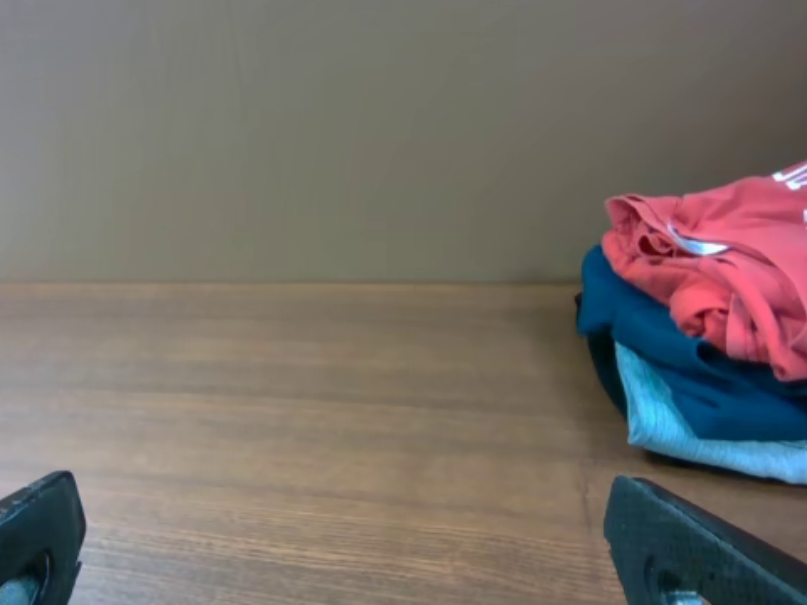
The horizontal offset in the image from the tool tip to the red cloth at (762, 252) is 0.253 meters to the right.
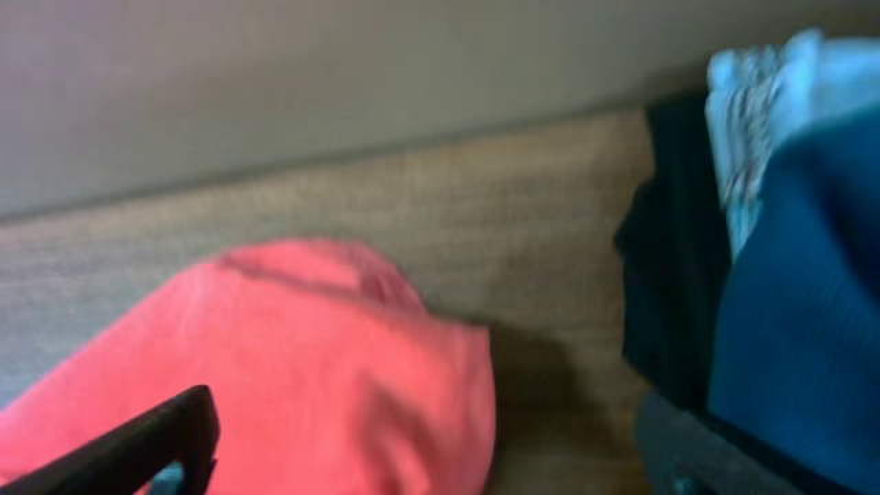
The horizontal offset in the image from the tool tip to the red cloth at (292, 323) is 0.056 meters to the left.
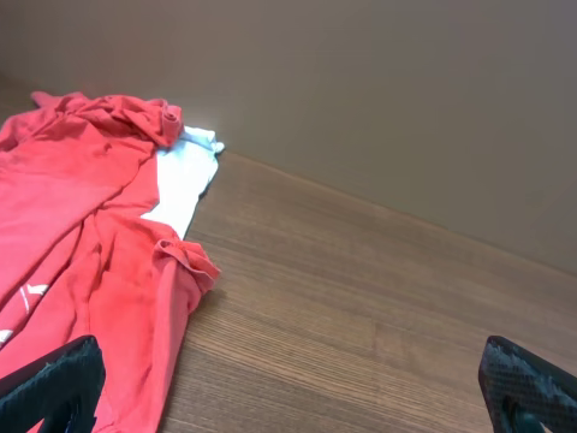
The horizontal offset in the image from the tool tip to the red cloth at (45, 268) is 0.173 meters to the left.
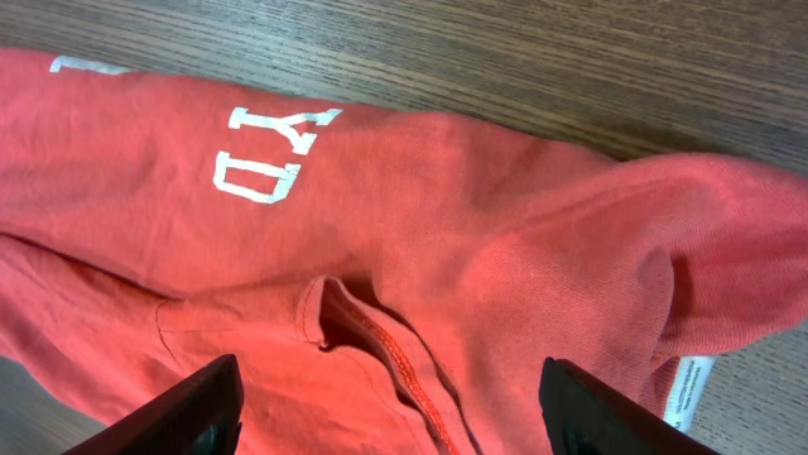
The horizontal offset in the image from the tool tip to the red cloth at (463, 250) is 0.021 meters to the right.
